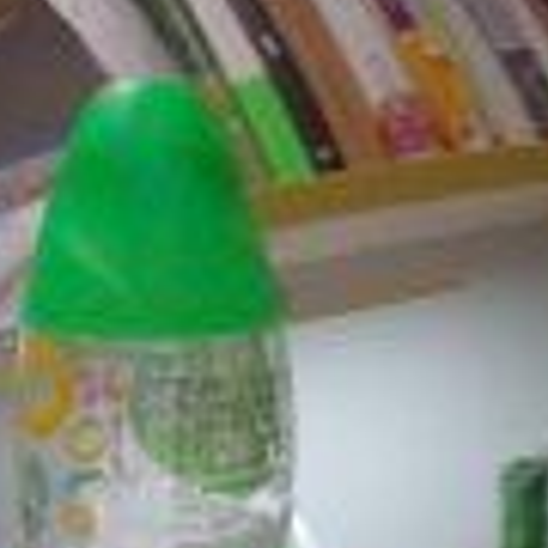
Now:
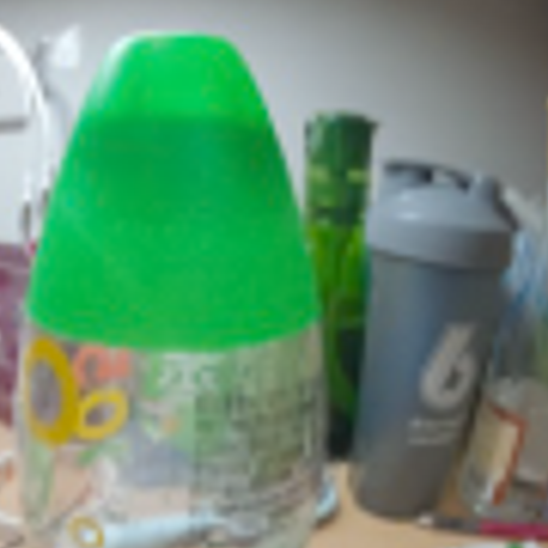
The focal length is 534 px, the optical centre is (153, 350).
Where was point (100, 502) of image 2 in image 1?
moved
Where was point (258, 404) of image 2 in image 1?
moved
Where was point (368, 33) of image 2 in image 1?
[514, 310]
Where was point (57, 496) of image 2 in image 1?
moved
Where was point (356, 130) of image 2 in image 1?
[539, 481]
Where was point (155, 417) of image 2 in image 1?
moved
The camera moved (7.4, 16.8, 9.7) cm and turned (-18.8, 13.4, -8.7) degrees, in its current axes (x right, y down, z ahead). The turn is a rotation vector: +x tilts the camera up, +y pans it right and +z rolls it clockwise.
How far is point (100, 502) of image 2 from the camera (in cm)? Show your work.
Same point in image 1: it moved, so can't triangulate
Estimated depth ≈ 8.3 cm
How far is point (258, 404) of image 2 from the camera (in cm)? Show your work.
Same point in image 1: it moved, so can't triangulate
Estimated depth ≈ 8.0 cm
